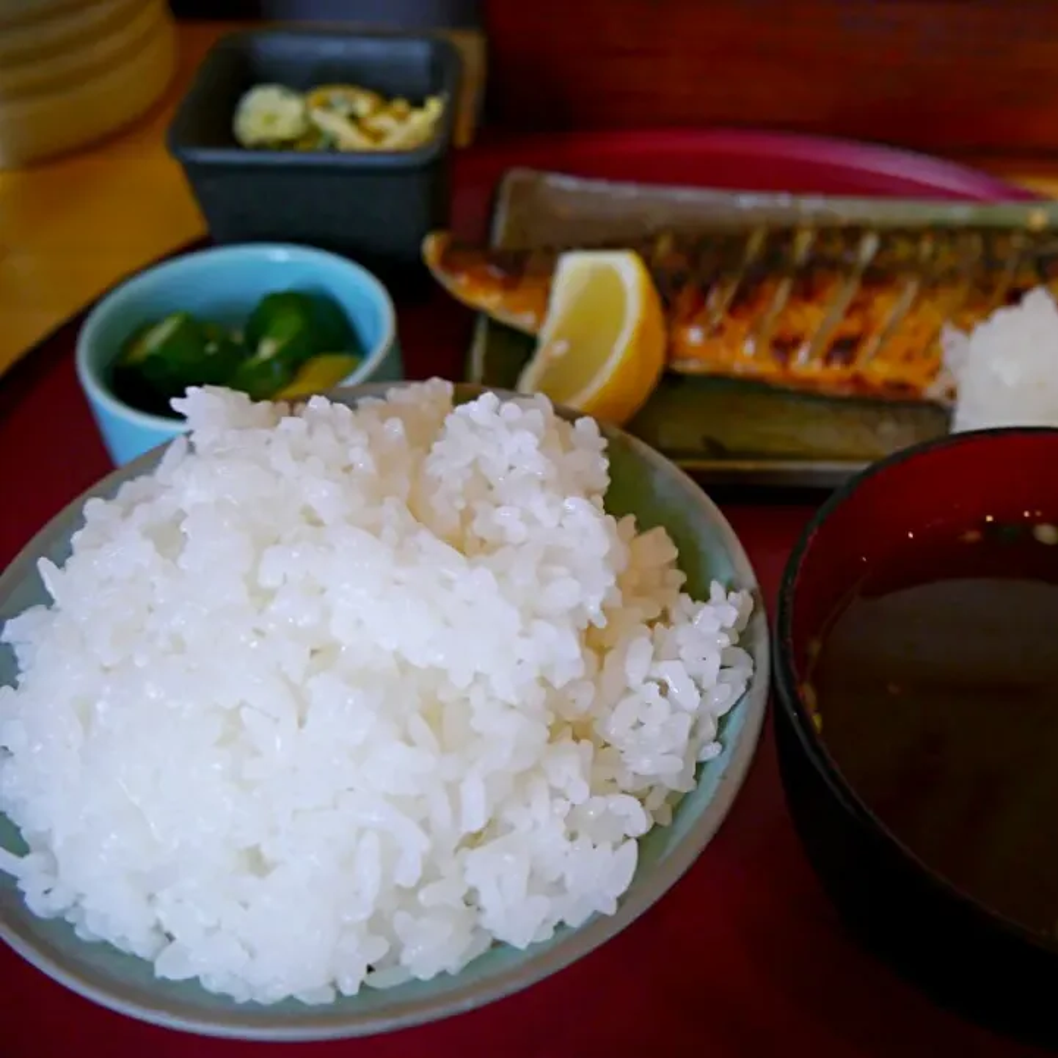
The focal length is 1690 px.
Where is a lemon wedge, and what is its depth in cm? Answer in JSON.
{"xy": [599, 336], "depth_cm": 43.7}
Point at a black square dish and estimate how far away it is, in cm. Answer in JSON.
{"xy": [320, 179], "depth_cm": 43.9}
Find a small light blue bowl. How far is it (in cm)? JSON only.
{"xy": [228, 307], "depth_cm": 43.7}
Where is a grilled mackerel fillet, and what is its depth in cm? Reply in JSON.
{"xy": [822, 297], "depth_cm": 45.2}
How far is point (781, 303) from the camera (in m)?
0.449
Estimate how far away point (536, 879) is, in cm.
31.4
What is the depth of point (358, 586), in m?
0.322
